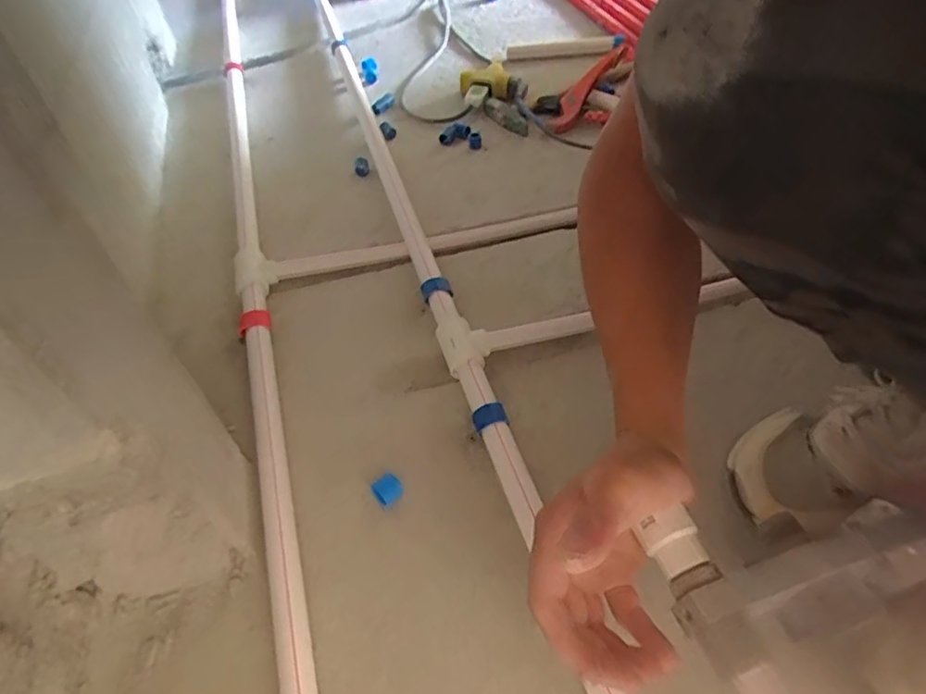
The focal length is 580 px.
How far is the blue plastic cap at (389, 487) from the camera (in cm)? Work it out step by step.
Edges: (375, 498), (400, 480)
Actual size ≈ 2.7 cm
Apparent size = √((400 - 375)² + (498 - 480)²) = 31 px
Depth = focal length · actual size / apparent size = 580 · 2.7 / 31 = 50.5 cm
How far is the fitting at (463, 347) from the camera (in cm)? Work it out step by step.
Edges: (438, 324), (458, 378)
Actual size ≈ 5.9 cm
Apparent size = √((458 - 438)² + (378 - 324)²) = 58 px
Depth = focal length · actual size / apparent size = 580 · 5.9 / 58 = 59.0 cm
